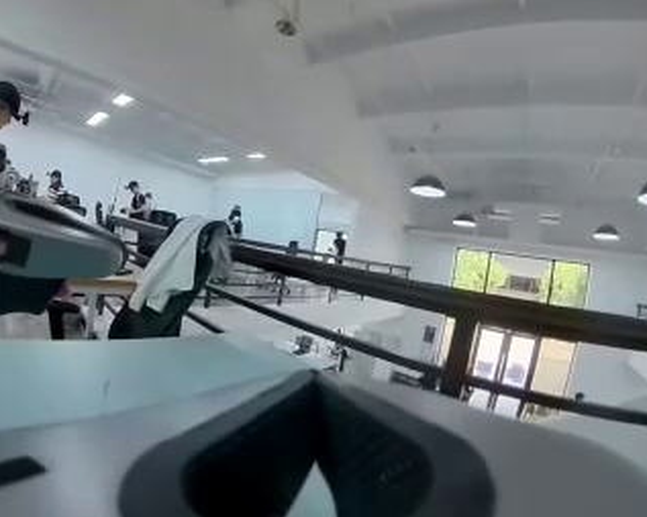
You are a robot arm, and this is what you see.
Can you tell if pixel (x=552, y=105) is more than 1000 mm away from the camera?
yes

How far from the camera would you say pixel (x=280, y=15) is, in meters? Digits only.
2.508

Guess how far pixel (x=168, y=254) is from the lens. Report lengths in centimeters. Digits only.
106.4

